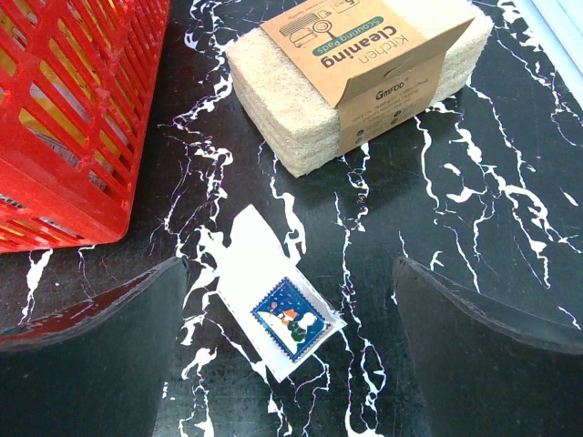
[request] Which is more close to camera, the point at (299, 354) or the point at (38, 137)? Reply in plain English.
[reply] The nearer one is the point at (38, 137).
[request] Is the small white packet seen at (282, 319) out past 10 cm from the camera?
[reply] yes
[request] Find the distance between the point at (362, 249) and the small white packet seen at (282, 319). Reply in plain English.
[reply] Around 6.3 cm.
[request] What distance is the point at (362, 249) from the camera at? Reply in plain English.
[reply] It's about 21.7 cm away.
